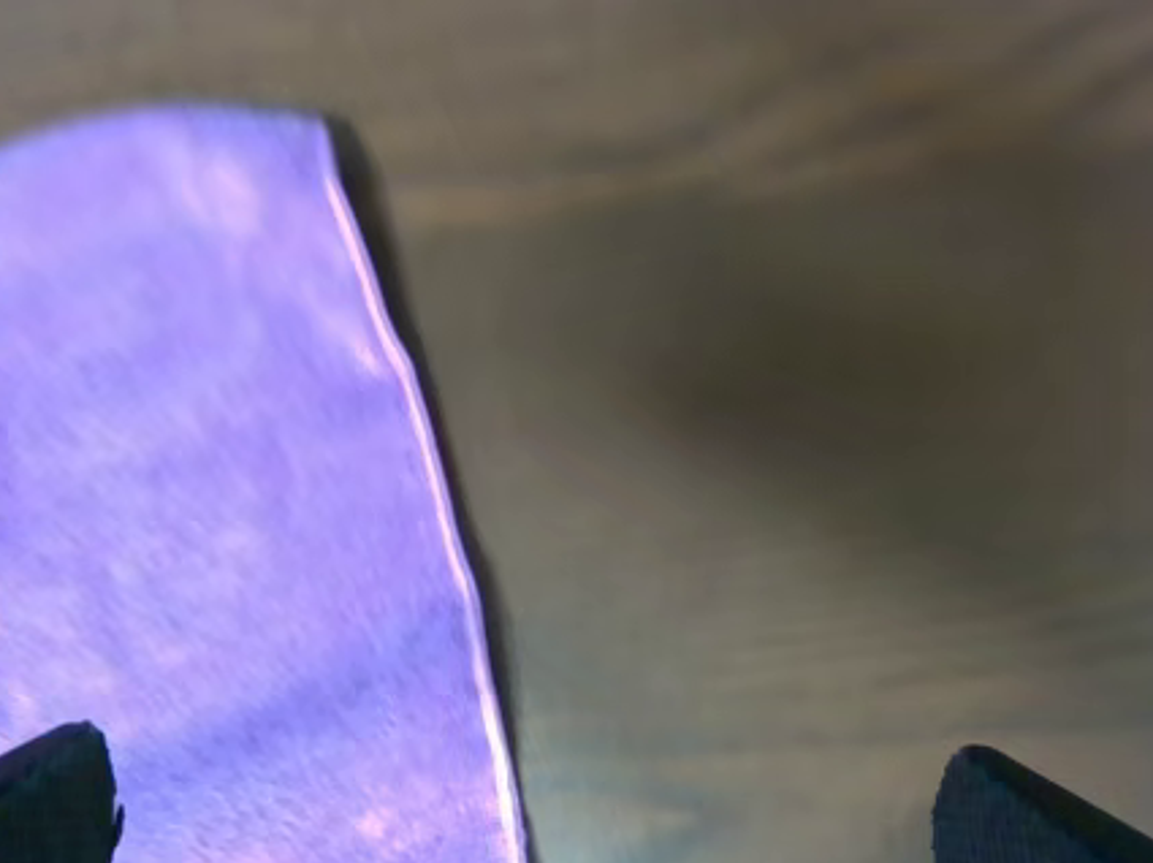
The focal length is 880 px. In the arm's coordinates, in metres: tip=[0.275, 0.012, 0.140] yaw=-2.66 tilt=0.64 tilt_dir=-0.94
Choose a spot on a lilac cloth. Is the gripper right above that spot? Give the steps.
Lilac cloth: at (55, 500)
Spot straight below the gripper: (583, 722)
Error right in the image ≈ -0.160 m
Error up in the image ≈ 0.063 m
Image right, in the arm's axes = (cos(yaw), sin(yaw)) = (cos(-2.66), sin(-2.66)) = (-0.886, -0.463)
Image up, in the arm's axes = (-sin(yaw), cos(yaw)) = (0.463, -0.886)
Move = error right × image right + error up × image up = -0.160 × (-0.886, -0.463) + 0.063 × (0.463, -0.886) = (0.171, 0.018) m
Goal = tip + move = (0.275, 0.012) + (0.171, 0.018) = (0.446, 0.030) m
Distance to move = √(0.171² + 0.018²) = 0.172 m
Lined up (within 0.02 m)? 0.172 ≥ 0.02, so no
